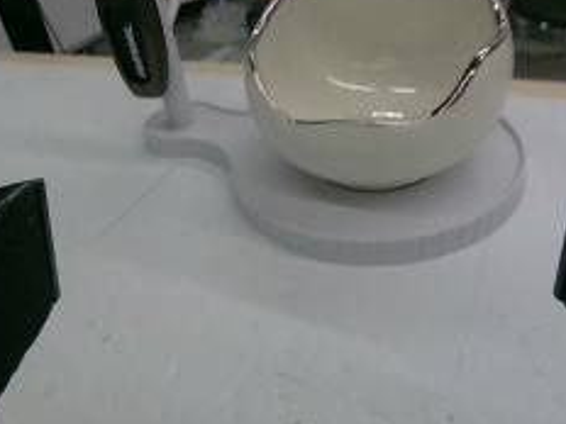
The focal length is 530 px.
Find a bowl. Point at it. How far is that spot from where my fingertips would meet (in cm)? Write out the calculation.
Where the fingertips would meet: pixel (290, 208), depth ≈ 11.2 cm
Bowl: pixel (379, 71), depth ≈ 32.1 cm
Ahead = object depth - fingertip depth = 32.1 - 11.2 = 20.9 cm
Right of the fingertips ≈ 7.1 cm
Down from the fingertips ≈ -7.0 cm
Total distance = √(ahead² + right² + down²) = √(20.9² + 7.1² + (-7.0)²) = 23.2 cm
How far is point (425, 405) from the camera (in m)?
0.193
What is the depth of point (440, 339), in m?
0.215
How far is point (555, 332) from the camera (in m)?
0.208
